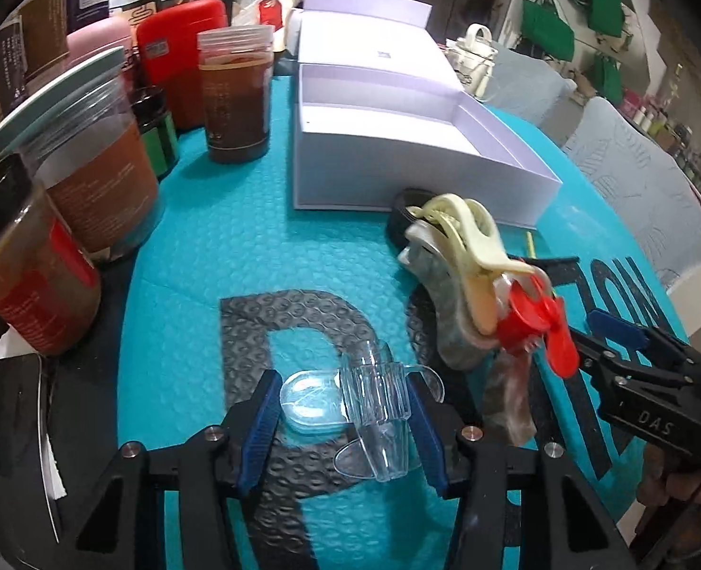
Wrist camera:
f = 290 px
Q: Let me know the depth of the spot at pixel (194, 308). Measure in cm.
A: 13.9 cm
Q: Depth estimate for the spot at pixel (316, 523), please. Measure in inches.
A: 3.4 in
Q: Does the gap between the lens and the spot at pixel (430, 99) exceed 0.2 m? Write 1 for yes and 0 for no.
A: 1
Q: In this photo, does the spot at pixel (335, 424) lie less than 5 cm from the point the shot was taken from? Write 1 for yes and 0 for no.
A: 0
